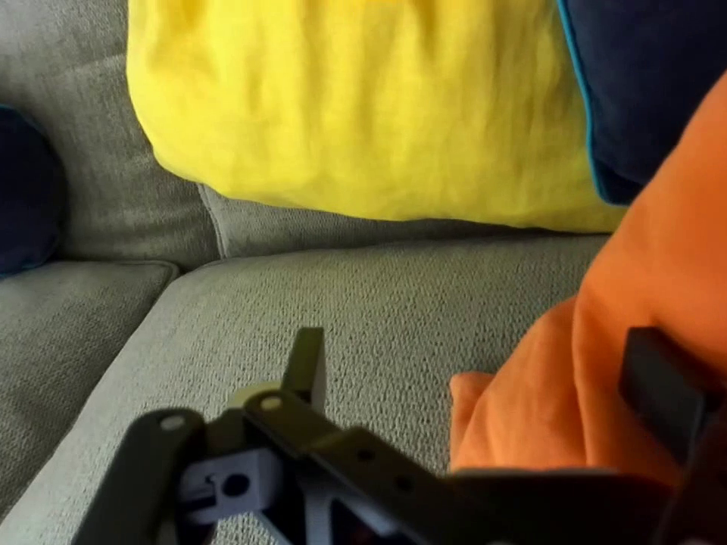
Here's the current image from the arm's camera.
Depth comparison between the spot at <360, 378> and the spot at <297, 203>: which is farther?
the spot at <297, 203>
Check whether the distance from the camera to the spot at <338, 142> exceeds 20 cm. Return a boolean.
true
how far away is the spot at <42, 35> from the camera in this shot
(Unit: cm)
roughly 52.9 cm
